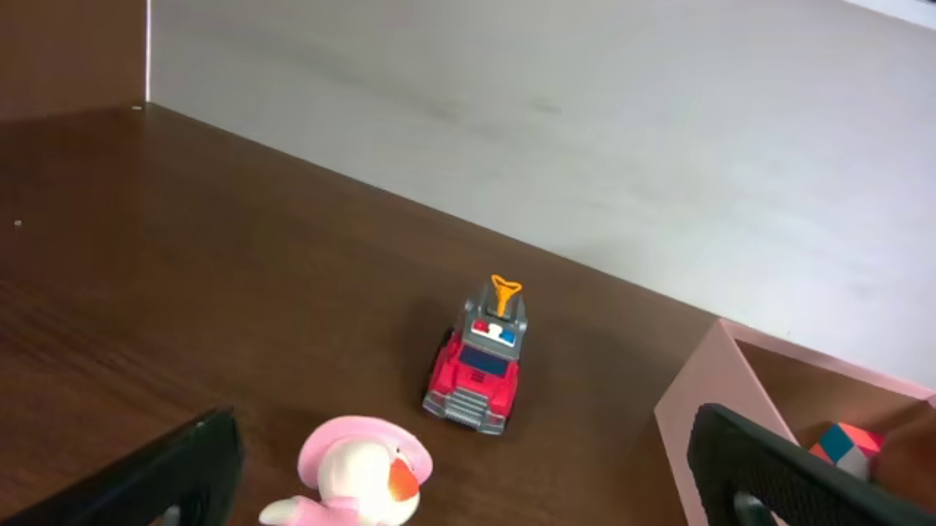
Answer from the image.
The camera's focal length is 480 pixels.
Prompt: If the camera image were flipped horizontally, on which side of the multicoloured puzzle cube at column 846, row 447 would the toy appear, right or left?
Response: right

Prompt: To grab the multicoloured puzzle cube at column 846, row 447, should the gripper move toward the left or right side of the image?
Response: right

